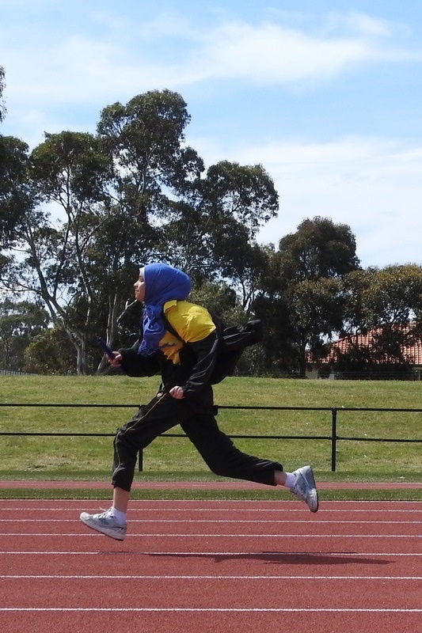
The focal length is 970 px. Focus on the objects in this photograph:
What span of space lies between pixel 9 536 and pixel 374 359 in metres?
49.3

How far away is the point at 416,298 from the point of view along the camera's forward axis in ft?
181

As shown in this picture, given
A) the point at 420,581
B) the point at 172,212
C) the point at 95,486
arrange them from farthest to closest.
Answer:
the point at 172,212, the point at 95,486, the point at 420,581

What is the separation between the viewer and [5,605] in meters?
5.28

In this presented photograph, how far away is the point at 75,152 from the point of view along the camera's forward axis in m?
47.1

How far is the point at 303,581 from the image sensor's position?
19.4ft

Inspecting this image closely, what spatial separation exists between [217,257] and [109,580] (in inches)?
1733

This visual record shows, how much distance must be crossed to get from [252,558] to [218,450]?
78 cm

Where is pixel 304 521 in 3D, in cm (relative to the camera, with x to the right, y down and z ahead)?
(85, 187, 884)

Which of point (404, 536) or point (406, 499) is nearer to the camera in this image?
point (404, 536)

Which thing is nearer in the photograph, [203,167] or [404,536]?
[404,536]

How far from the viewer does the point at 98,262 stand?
4625cm

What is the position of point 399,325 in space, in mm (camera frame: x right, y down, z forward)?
(10883, 526, 56031)

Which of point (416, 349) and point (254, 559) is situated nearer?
point (254, 559)

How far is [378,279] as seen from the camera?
56531 millimetres

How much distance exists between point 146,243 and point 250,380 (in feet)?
41.2

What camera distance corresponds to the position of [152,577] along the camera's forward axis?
19.7 feet

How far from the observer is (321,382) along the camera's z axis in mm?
37688

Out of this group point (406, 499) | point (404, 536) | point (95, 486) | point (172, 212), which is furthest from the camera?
point (172, 212)

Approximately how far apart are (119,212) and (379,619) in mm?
42586

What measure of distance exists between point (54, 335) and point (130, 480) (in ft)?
173

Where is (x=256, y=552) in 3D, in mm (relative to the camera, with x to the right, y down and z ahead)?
(334, 1720, 7059)

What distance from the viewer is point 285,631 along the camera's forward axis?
475 cm
